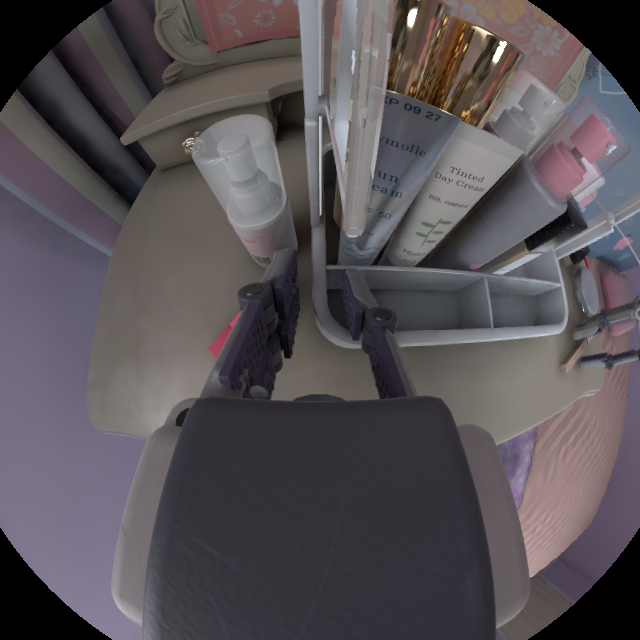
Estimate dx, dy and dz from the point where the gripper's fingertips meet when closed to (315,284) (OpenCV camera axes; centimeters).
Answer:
(-0.3, -0.7, 0.7)

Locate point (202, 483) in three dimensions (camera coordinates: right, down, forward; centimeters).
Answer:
(-1.1, 1.5, 1.5)

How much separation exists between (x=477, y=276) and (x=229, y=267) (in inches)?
8.15

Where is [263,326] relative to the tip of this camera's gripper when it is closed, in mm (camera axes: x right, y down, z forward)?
(-22, 17, -45)

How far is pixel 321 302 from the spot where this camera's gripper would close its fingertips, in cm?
0.6

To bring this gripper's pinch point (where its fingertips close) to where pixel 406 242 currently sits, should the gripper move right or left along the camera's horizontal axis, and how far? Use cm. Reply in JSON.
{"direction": "right", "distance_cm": 5.0}

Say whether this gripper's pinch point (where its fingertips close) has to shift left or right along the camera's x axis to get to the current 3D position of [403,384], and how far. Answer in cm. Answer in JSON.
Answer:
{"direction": "right", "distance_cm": 2.7}

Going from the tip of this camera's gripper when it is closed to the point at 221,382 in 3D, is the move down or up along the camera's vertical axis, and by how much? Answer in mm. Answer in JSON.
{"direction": "down", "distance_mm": 31}

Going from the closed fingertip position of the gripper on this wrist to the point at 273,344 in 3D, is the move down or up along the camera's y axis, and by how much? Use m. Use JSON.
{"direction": "down", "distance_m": 0.025}

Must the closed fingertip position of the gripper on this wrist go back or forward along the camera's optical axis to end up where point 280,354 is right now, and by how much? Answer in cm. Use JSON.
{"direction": "back", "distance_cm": 2.0}

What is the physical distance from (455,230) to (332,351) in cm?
13.3

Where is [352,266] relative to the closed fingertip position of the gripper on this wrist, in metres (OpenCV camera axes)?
(0.020, -0.020, 0.010)

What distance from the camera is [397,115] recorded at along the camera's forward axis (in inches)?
1.95

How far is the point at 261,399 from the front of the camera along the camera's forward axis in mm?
26

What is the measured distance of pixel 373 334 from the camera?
0.095 meters

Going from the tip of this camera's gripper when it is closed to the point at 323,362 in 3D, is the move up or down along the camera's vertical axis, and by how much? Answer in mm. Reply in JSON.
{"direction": "down", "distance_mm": 48}

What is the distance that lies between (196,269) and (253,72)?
23.8 centimetres

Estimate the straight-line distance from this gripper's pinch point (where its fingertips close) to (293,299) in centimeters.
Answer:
1.7

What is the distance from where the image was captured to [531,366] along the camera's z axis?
0.579 feet

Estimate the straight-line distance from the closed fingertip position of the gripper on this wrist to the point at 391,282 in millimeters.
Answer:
66
